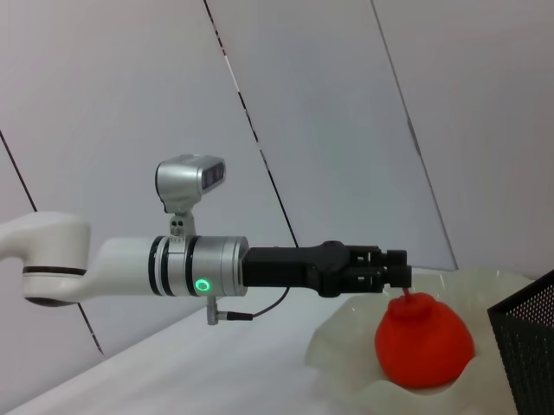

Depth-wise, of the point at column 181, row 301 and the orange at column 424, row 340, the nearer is the orange at column 424, row 340.
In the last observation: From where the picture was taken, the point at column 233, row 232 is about 97.3 cm away.
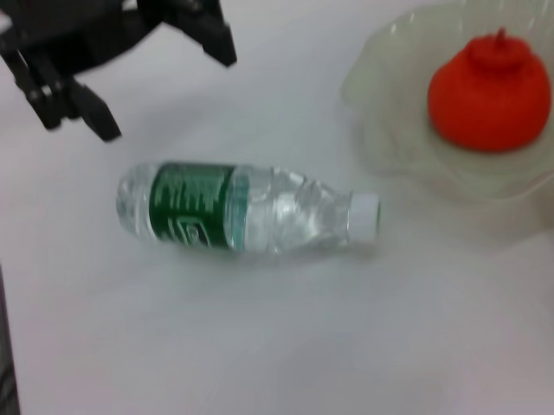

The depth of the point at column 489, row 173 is 38.1 cm.
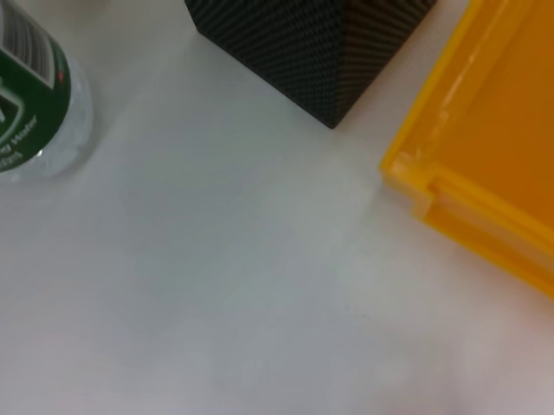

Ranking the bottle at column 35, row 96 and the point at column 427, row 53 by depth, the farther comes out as the point at column 427, row 53.
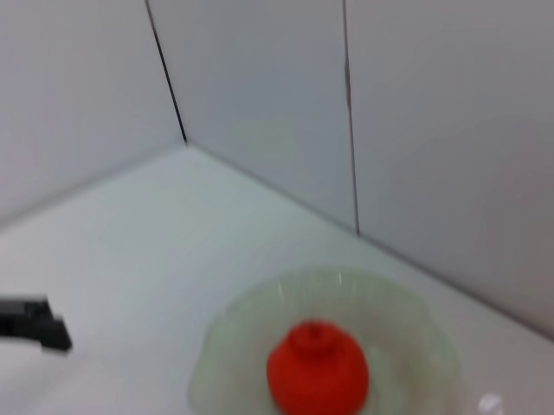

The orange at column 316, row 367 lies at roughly 42.8 cm from the camera.
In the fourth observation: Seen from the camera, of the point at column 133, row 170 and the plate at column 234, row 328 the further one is the point at column 133, row 170.
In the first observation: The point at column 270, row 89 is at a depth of 88.4 cm.
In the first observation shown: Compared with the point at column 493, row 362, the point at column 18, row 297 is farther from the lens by 36.3 cm.
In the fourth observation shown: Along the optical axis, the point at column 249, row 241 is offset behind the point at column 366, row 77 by 15.5 cm.
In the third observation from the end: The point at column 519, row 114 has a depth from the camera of 37.2 cm.
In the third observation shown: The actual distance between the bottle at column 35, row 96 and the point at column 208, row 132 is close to 6.6 cm.
